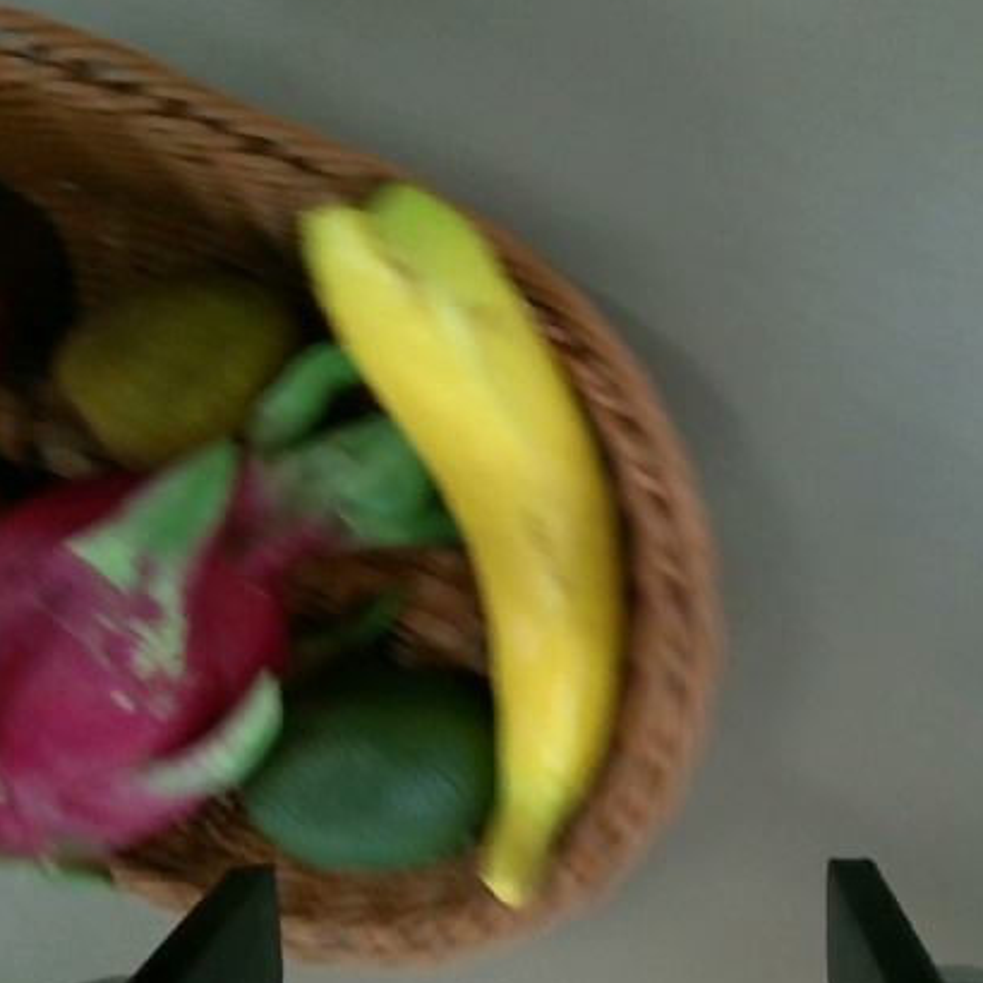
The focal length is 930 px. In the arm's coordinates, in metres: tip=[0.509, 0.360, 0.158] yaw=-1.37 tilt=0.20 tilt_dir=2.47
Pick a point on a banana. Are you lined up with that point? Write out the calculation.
Banana: at (502, 514)
Spot straight below the gripper: (627, 665)
Error right in the picture ~ -0.029 m
Error up in the picture ~ 0.048 m
Picture right, in the arm's axes = (cos(yaw), sin(yaw)) = (cos(-1.37), sin(-1.37)) = (0.199, -0.980)
Picture up, in the arm's axes = (-sin(yaw), cos(yaw)) = (0.980, 0.199)
Move = error right * picture right + error up * picture up = -0.029 * (0.199, -0.980) + 0.048 * (0.980, 0.199) = (0.041, 0.038) m
New position = tip + move = (0.509, 0.360) + (0.041, 0.038) = (0.550, 0.398) m
Length of the move = sqrt(0.041**2 + 0.038**2) = 0.056 m
Lined up (within 0.02 m)? 0.056 >= 0.02, so no
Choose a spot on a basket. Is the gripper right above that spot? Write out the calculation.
Basket: at (670, 607)
Spot straight below the gripper: (627, 665)
Error right in the picture ~ 0.013 m
Error up in the picture ~ 0.020 m
Picture right, in the arm's axes = (cos(yaw), sin(yaw)) = (cos(-1.37), sin(-1.37)) = (0.199, -0.980)
Picture up, in the arm's axes = (-sin(yaw), cos(yaw)) = (0.980, 0.199)
Move = error right * picture right + error up * picture up = 0.013 * (0.199, -0.980) + 0.020 * (0.980, 0.199) = (0.022, -0.009) m
New position = tip + move = (0.509, 0.360) + (0.022, -0.009) = (0.531, 0.351) m
Length of the move = sqrt(0.022**2 + (-0.009)**2) = 0.024 m
Lined up (within 0.02 m)? 0.024 >= 0.02, so no
